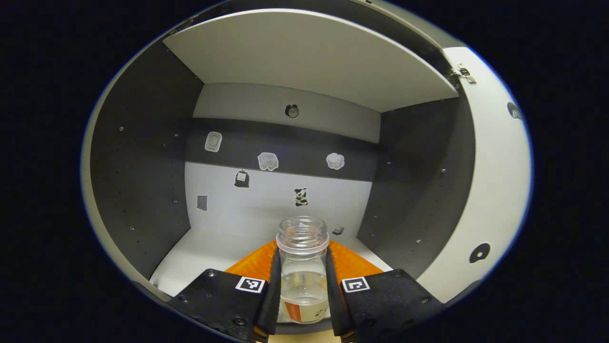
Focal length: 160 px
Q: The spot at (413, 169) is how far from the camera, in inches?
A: about 9.8 inches
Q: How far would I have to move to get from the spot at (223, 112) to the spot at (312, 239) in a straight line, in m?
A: about 0.331 metres
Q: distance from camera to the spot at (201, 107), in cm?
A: about 26.5 centimetres
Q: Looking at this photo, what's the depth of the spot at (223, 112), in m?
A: about 0.281 metres
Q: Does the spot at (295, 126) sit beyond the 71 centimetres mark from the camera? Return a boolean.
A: false
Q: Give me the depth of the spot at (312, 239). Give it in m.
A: about 0.116 metres
